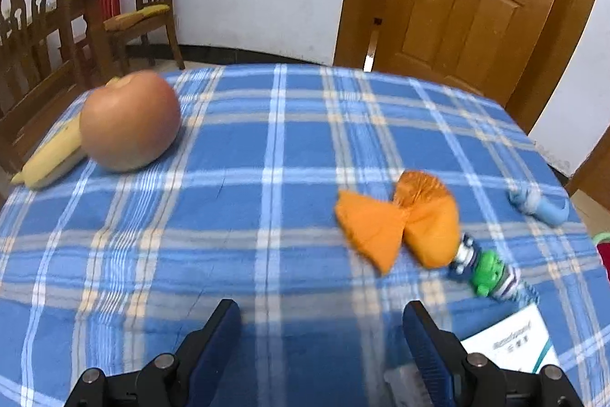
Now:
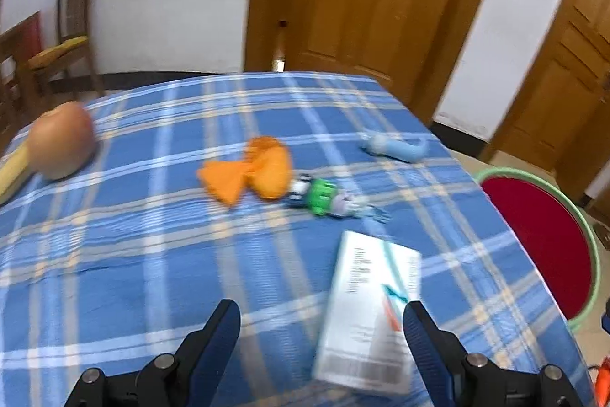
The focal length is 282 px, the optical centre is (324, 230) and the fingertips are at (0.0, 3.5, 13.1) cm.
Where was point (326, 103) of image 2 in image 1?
[465, 130]
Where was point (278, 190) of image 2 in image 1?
[445, 259]
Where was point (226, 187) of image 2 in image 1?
[378, 241]
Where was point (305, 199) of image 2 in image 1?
[469, 272]
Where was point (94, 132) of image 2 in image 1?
[179, 114]
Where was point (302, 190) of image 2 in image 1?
[465, 258]
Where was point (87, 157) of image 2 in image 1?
[166, 147]
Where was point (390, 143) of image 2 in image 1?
[542, 201]
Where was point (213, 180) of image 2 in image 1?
[358, 227]
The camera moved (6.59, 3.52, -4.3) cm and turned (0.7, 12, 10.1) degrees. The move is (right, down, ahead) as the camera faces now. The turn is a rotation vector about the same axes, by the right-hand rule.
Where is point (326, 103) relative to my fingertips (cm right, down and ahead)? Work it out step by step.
Match in image 1: (465, 130)
Lens distortion: too large to triangulate
Estimated depth ~ 30.7 cm
Right of the camera ~ 0.2 cm
Down from the camera ~ -15.0 cm
From the fingertips = (right, down, depth) - fingertips = (0.2, -15.0, 30.7) - (0.0, 3.5, 13.1) = (0.2, -18.5, 17.6) cm
Between the fingers? no
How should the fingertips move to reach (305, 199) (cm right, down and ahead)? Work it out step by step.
Match in image 1: (469, 272)
Lens distortion: too large to triangulate
Estimated depth ~ 19.3 cm
Right of the camera = (x - centre x) * depth / focal length = (305 - 324) * 19.3 / 282 = -1.3 cm
Down from the camera = (y - centre y) * depth / focal length = (199 - 230) * 19.3 / 282 = -2.1 cm
From the fingertips = (right, down, depth) - fingertips = (-1.3, -2.1, 19.3) - (0.0, 3.5, 13.1) = (-1.3, -5.6, 6.2) cm
Between the fingers? no
